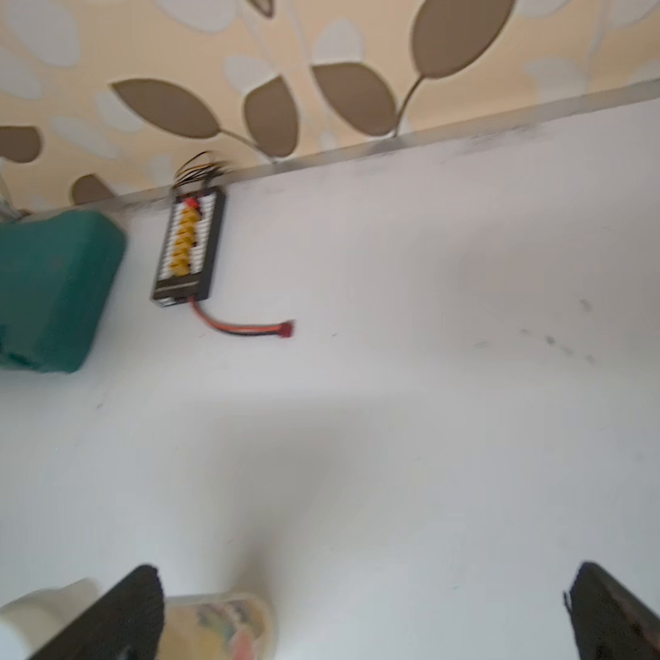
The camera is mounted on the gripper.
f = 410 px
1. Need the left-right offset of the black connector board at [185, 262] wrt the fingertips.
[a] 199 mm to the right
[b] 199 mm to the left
[b]
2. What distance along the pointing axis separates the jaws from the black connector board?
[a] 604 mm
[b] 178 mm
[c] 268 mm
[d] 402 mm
[d]
